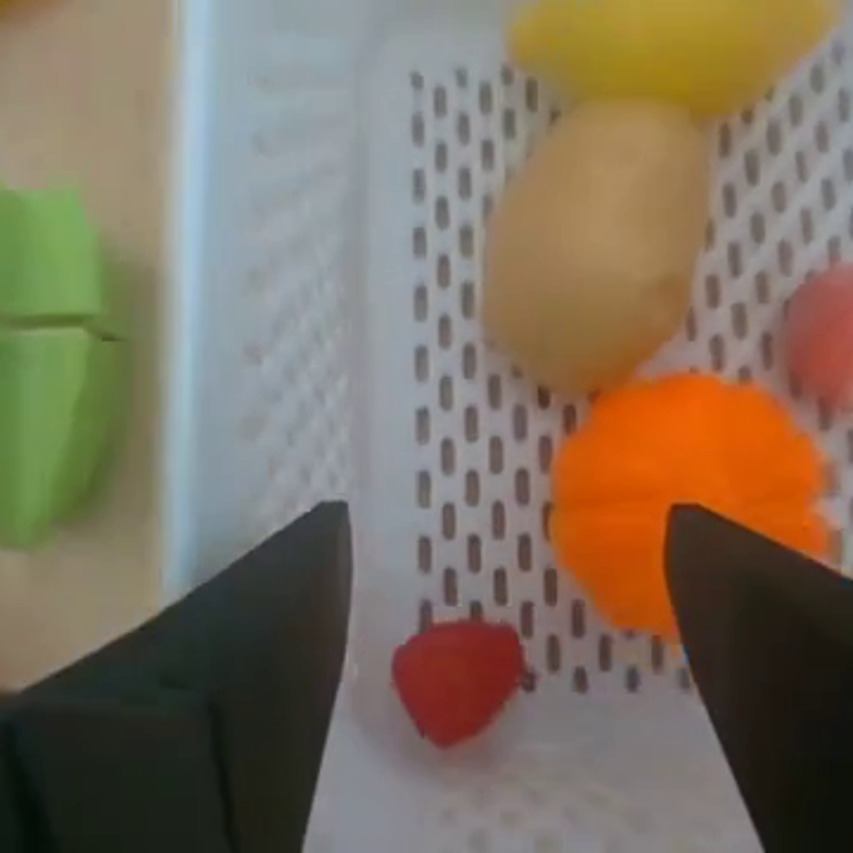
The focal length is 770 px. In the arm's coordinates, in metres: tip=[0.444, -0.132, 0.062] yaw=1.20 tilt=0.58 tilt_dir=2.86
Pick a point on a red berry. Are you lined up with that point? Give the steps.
Red berry: pixel (458, 666)
Going straight down, the gripper lands at: (485, 567)
Error right in the picture ≈ -0.007 m
Error up in the picture ≈ -0.021 m
Picture right, in the arm's axes = (cos(yaw), sin(yaw)) = (cos(1.20), sin(1.20)) = (0.362, 0.932)
Picture up, in the arm's axes = (-sin(yaw), cos(yaw)) = (-0.932, 0.362)
Move = error right × picture right + error up × picture up = -0.007 × (0.362, 0.932) + (-0.021) × (-0.932, 0.362) = (0.017, -0.014) m
Goal = tip + move = (0.444, -0.132) + (0.017, -0.014) = (0.461, -0.146) m
Distance to move = √(0.017² + (-0.014)²) = 0.022 m
Lined up (within 0.02 m)? 0.022 ≥ 0.02, so no
